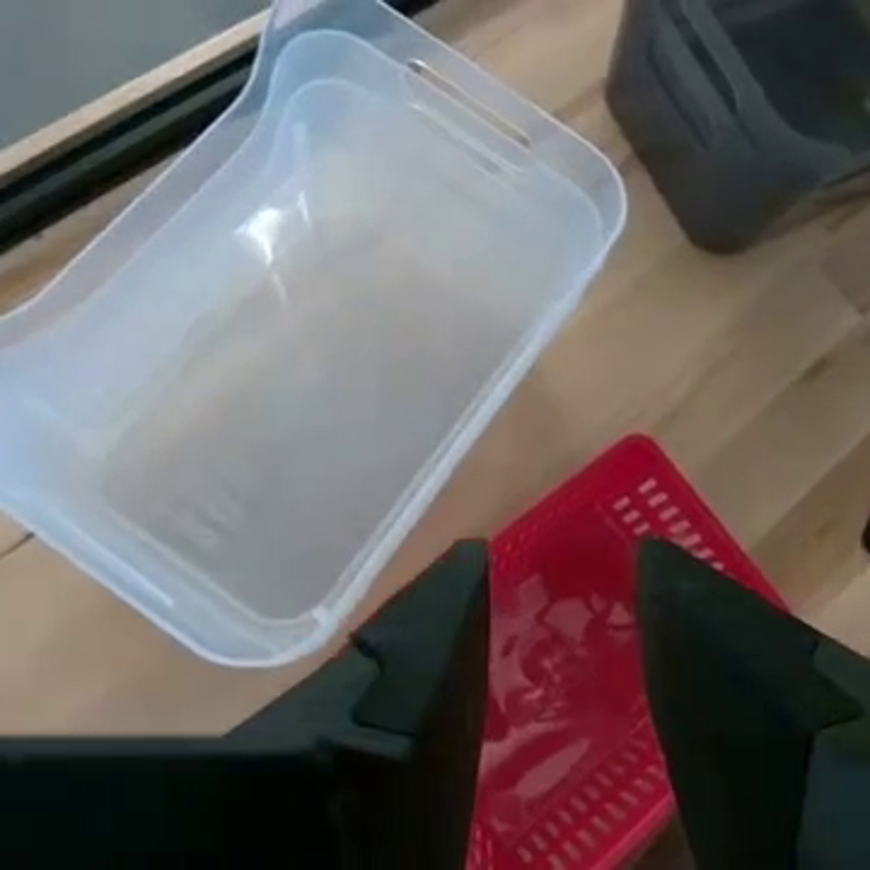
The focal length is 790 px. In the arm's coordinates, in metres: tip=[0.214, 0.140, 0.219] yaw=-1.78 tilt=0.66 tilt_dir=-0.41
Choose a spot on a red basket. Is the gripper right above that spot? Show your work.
Red basket: at (576, 801)
Spot straight below the gripper: (441, 647)
Offset right in the picture ≈ 0.057 m
Offset up in the picture ≈ -0.061 m
Picture right, in the arm's axes = (cos(yaw), sin(yaw)) = (cos(-1.78), sin(-1.78)) = (-0.208, -0.978)
Picture up, in the arm's axes = (-sin(yaw), cos(yaw)) = (0.978, -0.208)
Move = offset right × picture right + offset up × picture up = 0.057 × (-0.208, -0.978) + (-0.061) × (0.978, -0.208) = (-0.072, -0.043) m
New position = tip + move = (0.214, 0.140) + (-0.072, -0.043) = (0.142, 0.097) m
Distance to move = √((-0.072)² + (-0.043)²) = 0.084 m
Lined up (within 0.02 m)? 0.084 ≥ 0.02, so no
